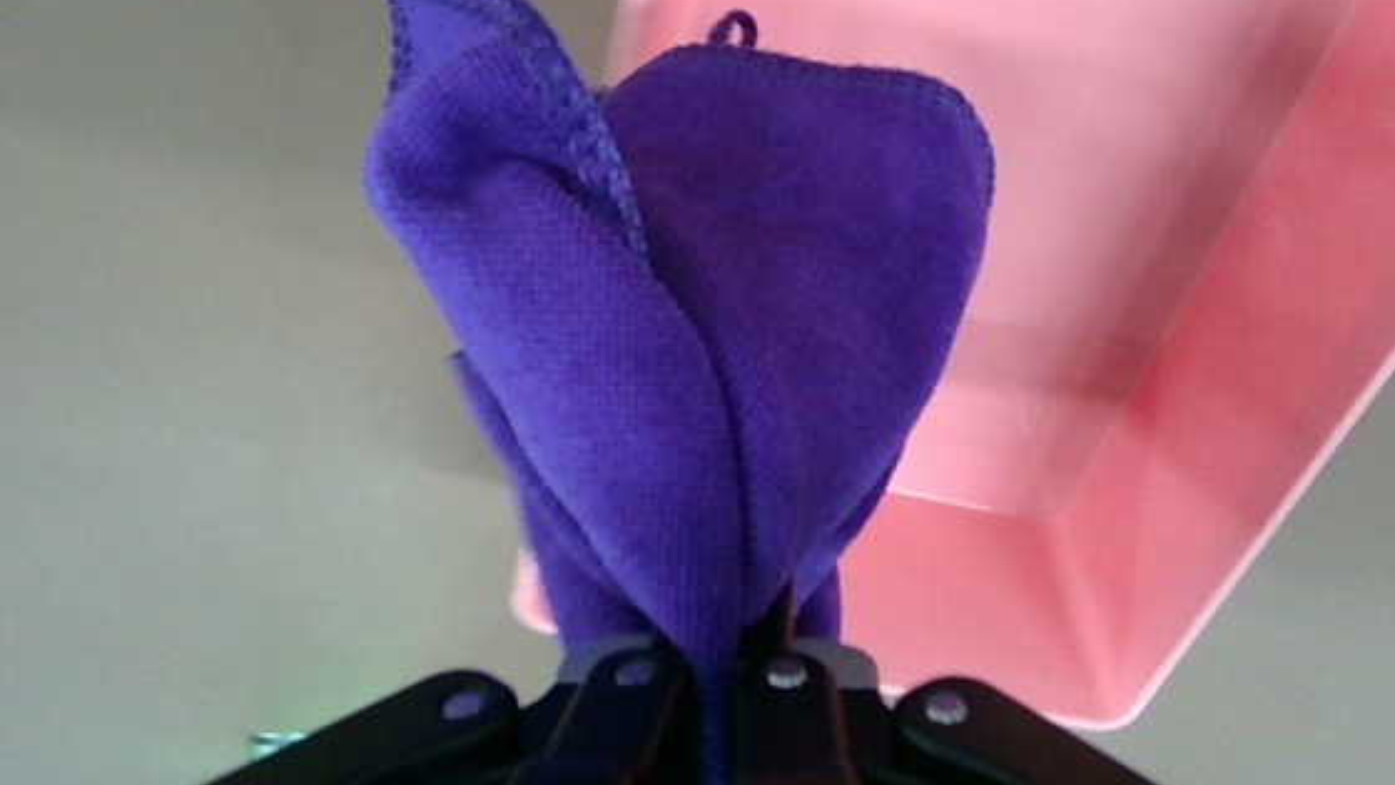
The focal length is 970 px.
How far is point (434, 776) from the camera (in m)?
0.10
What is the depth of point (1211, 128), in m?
0.36
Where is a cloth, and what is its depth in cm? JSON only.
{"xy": [688, 372], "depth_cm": 13.2}
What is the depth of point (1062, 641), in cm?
41.4
